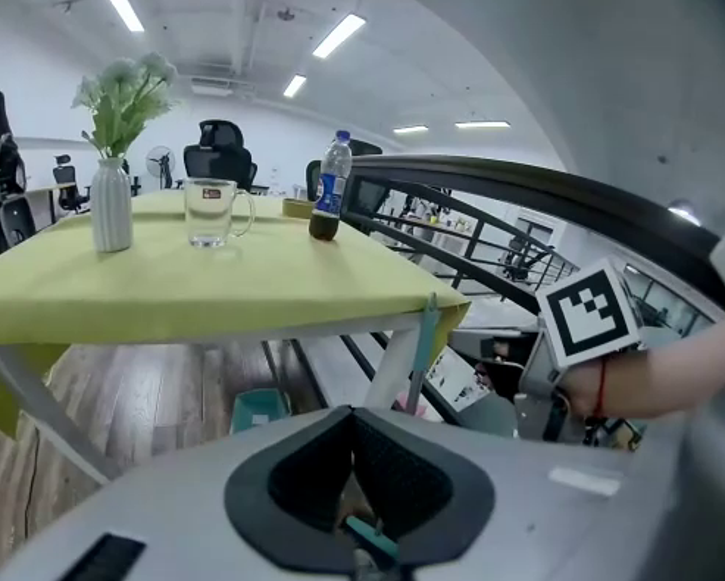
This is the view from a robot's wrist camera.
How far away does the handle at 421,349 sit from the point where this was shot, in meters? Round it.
0.3 m

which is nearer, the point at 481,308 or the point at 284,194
the point at 481,308

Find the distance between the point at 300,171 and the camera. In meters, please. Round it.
5.1 m

